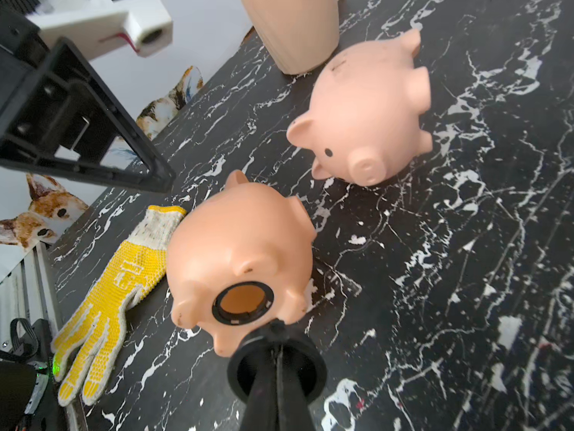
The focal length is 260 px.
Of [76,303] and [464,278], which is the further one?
[76,303]

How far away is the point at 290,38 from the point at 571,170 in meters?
0.333

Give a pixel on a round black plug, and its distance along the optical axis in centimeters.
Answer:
[239,369], 8.7 centimeters

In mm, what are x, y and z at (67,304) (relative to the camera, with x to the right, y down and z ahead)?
(-304, 115, 344)

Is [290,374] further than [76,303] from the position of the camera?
No

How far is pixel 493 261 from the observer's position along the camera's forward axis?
0.621 ft

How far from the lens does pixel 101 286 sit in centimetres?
31.7

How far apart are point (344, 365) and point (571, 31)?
0.370 m

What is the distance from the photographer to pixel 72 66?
0.121 m

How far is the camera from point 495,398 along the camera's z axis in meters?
0.153

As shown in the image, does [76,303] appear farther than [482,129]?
Yes

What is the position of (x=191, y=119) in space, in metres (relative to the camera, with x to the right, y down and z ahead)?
(-0.184, -0.170, 0.484)

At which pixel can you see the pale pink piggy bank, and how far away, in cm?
(368, 116), 19.0 cm

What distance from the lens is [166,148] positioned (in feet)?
1.520

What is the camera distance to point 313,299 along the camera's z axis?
0.223 m

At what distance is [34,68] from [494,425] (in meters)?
0.292

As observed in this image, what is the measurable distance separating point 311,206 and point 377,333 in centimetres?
12.9

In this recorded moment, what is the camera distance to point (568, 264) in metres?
0.174

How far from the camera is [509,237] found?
0.635 ft
